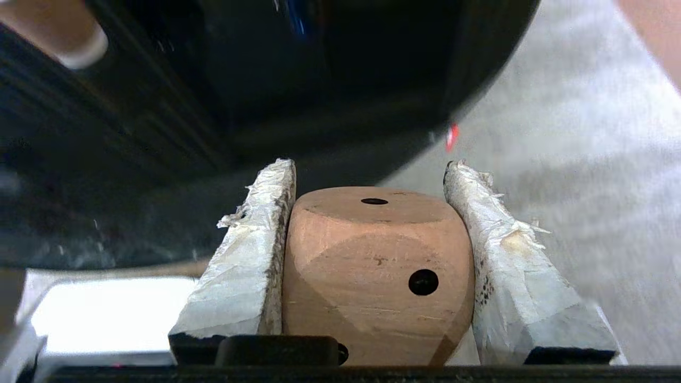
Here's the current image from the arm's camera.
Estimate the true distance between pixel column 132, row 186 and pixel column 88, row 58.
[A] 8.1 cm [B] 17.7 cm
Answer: [B]
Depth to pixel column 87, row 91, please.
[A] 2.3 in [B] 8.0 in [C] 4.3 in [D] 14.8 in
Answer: [D]
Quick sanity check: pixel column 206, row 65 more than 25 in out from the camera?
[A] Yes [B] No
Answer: [B]
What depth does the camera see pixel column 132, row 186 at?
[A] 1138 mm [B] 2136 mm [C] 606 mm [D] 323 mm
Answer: [D]
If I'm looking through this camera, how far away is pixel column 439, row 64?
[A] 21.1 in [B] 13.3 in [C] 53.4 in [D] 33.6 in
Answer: [B]
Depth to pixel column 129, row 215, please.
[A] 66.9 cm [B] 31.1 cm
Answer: [B]
